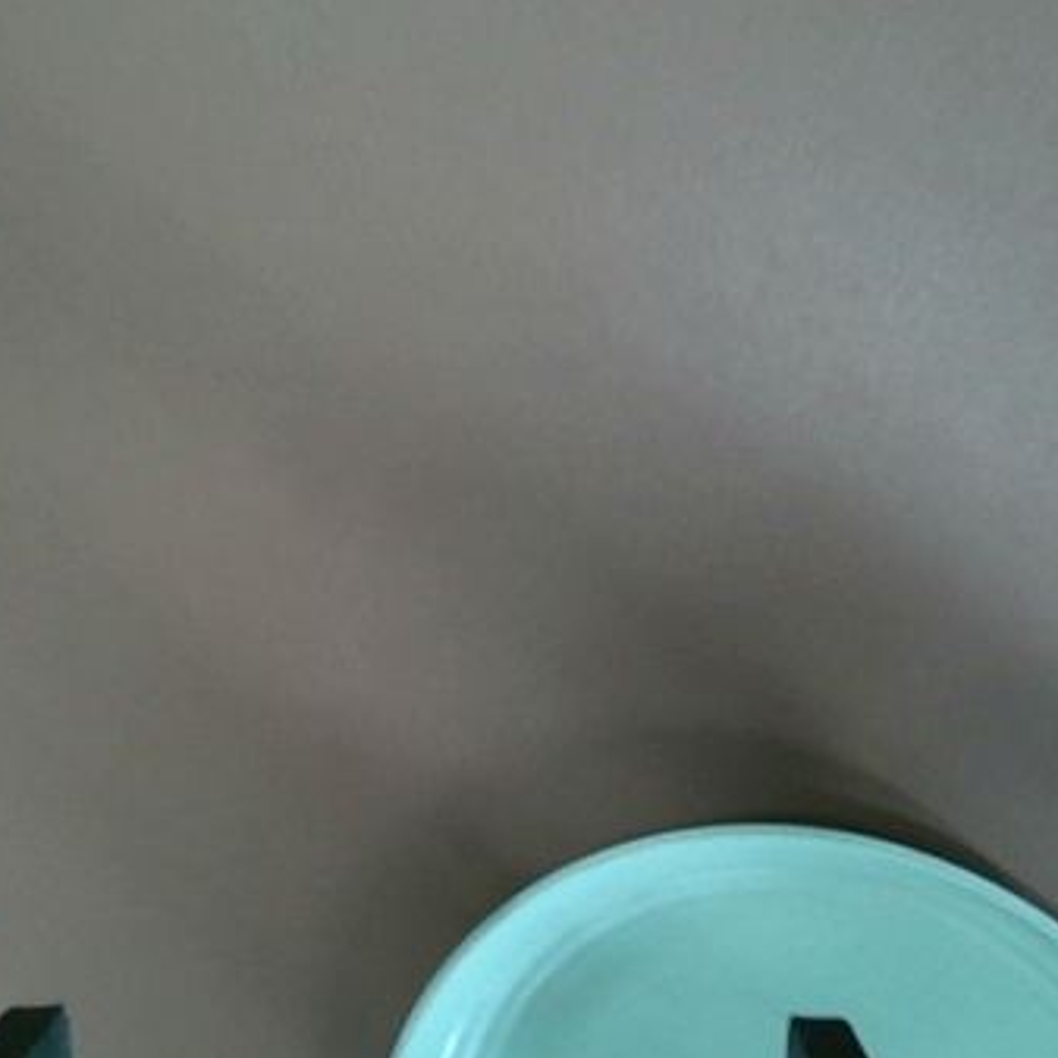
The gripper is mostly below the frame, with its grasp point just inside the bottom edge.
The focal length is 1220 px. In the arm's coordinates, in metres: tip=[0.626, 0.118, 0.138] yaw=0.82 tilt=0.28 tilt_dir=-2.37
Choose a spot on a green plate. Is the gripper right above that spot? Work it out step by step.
Green plate: pixel (1015, 999)
Going straight down, the gripper lands at: (628, 784)
Offset right in the picture ≈ 0.089 m
Offset up in the picture ≈ -0.043 m
Picture right, in the arm's axes = (cos(yaw), sin(yaw)) = (cos(0.82), sin(0.82)) = (0.682, 0.731)
Picture up, in the arm's axes = (-sin(yaw), cos(yaw)) = (-0.731, 0.682)
Move = offset right · picture right + offset up · picture up = 0.089 · (0.682, 0.731) + (-0.043) · (-0.731, 0.682) = (0.092, 0.036) m
Target = tip + move = (0.626, 0.118) + (0.092, 0.036) = (0.718, 0.154) m
Length of the move = √(0.092² + 0.036²) = 0.099 m
Lined up (within 0.02 m)? 0.099 ≥ 0.02, so no
